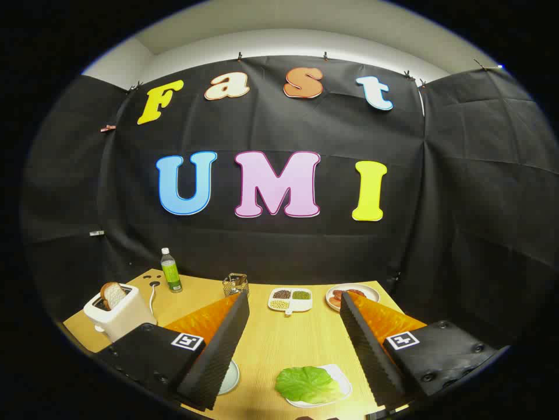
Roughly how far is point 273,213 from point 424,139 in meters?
0.936

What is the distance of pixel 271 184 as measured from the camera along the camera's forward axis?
775 millimetres

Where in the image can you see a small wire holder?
(235, 284)

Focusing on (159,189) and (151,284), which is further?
(159,189)

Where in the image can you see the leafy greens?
[305, 384]

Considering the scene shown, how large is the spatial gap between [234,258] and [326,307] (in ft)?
1.498

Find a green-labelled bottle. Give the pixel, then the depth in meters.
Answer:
(171, 271), 0.630 meters

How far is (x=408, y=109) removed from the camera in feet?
2.433

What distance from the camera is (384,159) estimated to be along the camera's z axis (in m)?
0.765

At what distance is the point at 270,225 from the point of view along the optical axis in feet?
2.587

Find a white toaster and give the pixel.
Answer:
[121,318]

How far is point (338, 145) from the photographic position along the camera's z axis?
763 millimetres

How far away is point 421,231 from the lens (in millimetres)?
756

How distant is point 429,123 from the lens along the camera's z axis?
0.722 meters

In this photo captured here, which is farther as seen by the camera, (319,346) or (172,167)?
(172,167)

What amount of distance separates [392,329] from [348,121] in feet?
3.011

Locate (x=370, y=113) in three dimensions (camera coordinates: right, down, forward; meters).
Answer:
(0.430, -0.557, 0.753)

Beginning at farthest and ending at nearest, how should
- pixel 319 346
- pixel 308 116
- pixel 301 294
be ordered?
1. pixel 308 116
2. pixel 301 294
3. pixel 319 346

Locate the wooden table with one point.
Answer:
(293, 344)

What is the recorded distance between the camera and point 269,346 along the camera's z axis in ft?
1.214

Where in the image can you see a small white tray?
(341, 382)

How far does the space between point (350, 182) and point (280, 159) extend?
1.049 ft

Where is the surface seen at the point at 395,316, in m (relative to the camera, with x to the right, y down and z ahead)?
(0.070, 0.076, 0.084)
